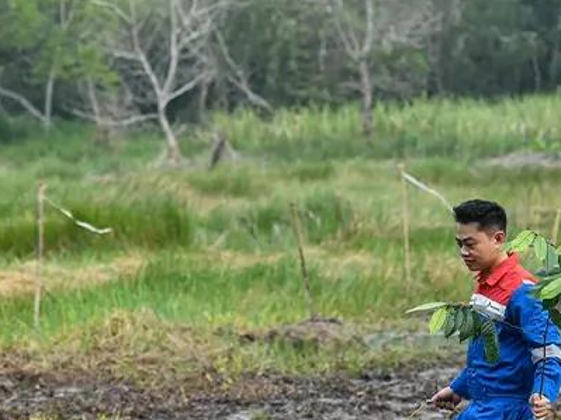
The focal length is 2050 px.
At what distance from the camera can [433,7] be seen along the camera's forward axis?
51.2m

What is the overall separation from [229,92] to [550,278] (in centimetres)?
4784

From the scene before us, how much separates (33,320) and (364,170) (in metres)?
19.0

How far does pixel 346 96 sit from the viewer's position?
5086 cm

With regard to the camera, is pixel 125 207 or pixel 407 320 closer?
pixel 407 320

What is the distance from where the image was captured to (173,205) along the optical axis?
72.7ft

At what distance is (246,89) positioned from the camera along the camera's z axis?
47503 millimetres

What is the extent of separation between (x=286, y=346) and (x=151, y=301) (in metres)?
1.92

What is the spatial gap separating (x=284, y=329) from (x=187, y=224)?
621cm

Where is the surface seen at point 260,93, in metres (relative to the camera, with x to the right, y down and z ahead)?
(-0.51, -2.98, 52.30)

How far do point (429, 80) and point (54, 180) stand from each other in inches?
921

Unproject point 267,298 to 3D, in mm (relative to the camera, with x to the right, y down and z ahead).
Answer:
(-106, 740, 17093)

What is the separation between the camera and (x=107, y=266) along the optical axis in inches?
757

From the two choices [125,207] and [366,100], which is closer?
[125,207]

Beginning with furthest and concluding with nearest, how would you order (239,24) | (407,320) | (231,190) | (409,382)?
(239,24), (231,190), (407,320), (409,382)

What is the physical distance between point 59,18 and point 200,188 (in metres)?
22.5

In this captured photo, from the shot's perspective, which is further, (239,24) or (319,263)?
(239,24)

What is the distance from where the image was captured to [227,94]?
51955 mm

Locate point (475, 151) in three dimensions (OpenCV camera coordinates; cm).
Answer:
(378, -114, 3987)

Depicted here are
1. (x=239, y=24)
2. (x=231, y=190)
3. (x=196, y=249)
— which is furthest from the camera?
(x=239, y=24)

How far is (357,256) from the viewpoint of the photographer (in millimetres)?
20387

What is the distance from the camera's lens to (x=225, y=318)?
16108 millimetres

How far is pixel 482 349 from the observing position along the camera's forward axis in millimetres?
6674
